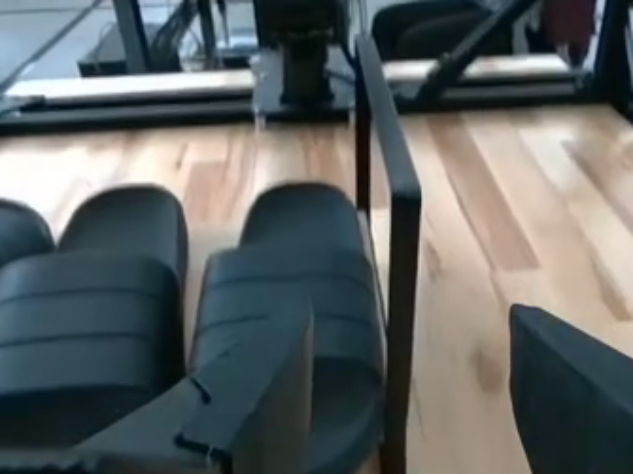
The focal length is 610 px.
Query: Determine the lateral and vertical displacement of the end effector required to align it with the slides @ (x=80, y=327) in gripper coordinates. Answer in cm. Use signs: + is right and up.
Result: -14.4, -8.6
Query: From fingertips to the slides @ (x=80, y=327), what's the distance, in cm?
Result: 23.0
